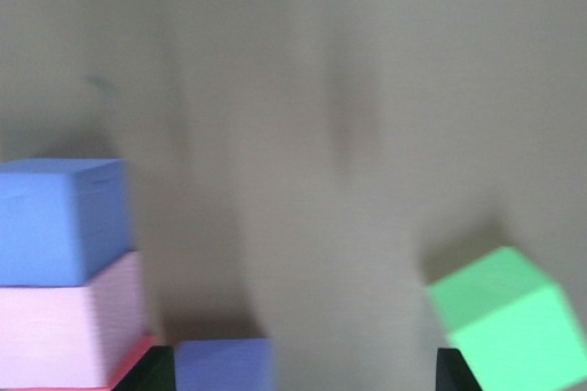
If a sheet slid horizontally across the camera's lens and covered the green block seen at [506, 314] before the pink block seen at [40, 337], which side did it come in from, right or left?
right
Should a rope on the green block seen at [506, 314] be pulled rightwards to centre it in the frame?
no
